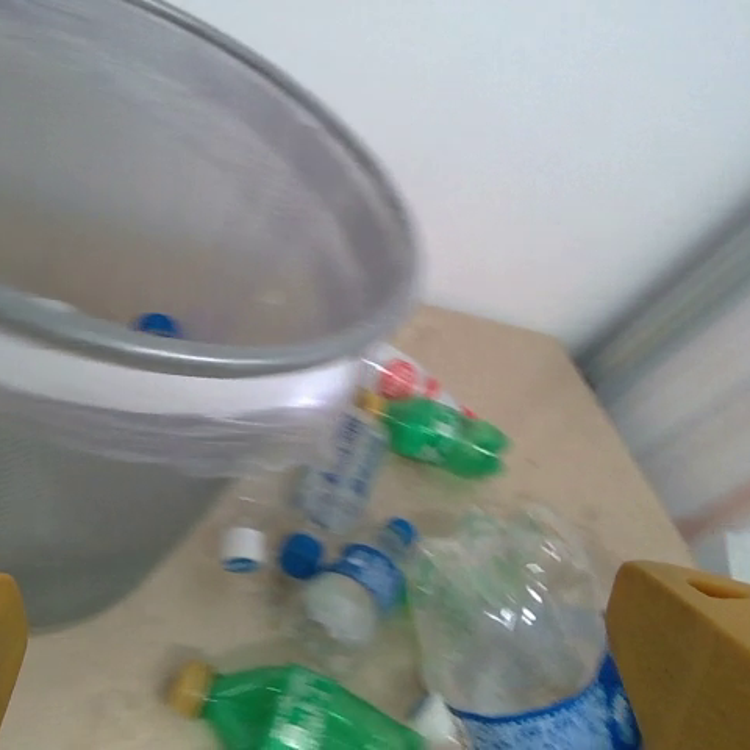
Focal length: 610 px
<question>Does the white cap at 242,546 span more than 3 inches in width? (yes/no)</question>
<answer>No</answer>
<question>if the fingers only open to 0.7 inches, is the blue cap at 302,553 too wide for them? (yes/no)</question>
<answer>Yes</answer>
<question>To get the yellow cap at 191,686 to the blue cap at 302,553, which way does it have to go in the frame: down or up?</question>
<answer>Up</answer>
<question>For the white cap at 242,546 to reach the green bottle at 267,707, which vertical direction in the image does it need to move?</question>
<answer>Down</answer>
